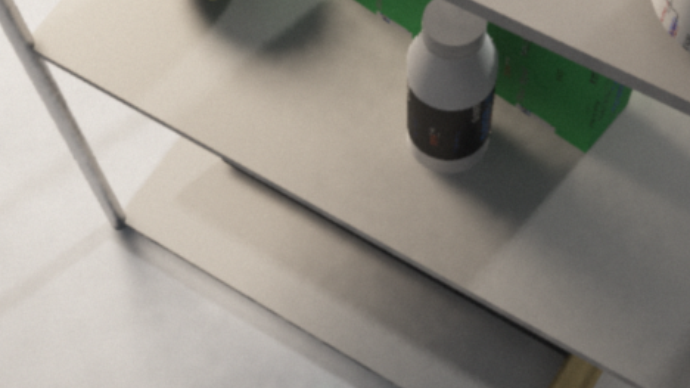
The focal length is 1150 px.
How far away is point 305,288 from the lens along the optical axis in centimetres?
87.2

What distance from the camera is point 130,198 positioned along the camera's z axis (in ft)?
3.027

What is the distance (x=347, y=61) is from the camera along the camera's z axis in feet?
2.198

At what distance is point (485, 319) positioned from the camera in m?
0.854

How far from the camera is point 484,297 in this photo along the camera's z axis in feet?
1.971

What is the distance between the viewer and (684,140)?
636 millimetres

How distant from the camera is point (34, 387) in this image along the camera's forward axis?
855mm

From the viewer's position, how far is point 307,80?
66.6 cm

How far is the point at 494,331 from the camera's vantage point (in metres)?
0.850
